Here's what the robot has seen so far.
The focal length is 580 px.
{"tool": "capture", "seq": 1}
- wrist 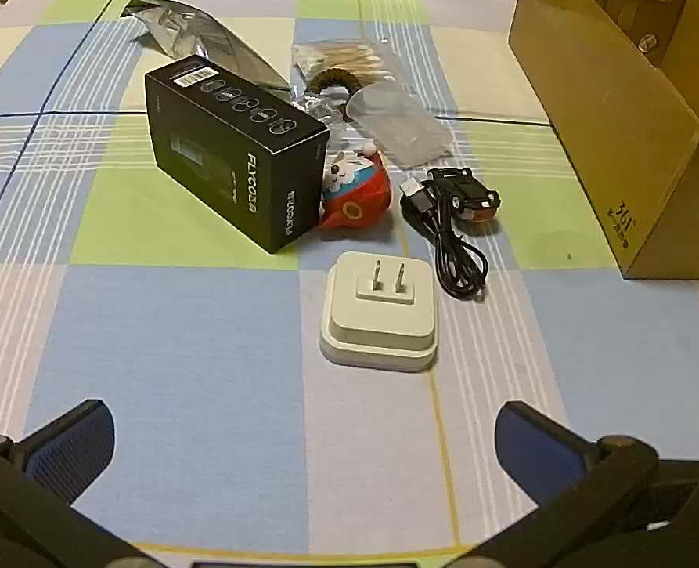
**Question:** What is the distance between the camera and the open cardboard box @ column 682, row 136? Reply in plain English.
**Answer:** 31 centimetres from the camera.

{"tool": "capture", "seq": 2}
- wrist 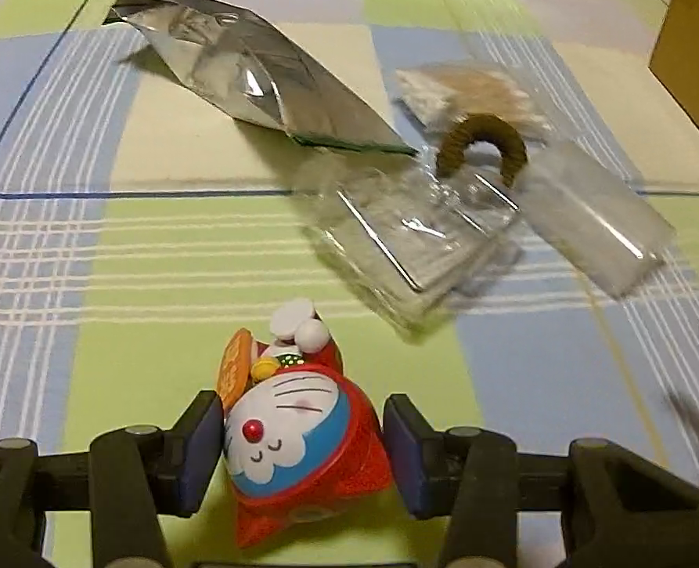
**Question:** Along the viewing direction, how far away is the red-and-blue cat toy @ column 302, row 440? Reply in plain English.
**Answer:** Roughly 14 centimetres from the viewpoint.

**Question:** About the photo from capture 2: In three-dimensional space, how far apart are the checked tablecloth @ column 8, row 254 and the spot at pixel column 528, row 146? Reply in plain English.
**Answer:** Roughly 27 centimetres.

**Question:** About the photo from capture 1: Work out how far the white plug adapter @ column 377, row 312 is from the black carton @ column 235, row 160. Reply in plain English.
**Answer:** Around 12 centimetres, point to point.

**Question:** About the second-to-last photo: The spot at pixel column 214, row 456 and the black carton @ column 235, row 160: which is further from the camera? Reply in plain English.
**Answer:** the black carton @ column 235, row 160

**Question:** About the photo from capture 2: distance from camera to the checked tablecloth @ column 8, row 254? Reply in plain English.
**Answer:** I'd say 23 centimetres.

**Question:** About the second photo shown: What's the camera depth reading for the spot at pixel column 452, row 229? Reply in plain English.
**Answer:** 24 centimetres from the camera.

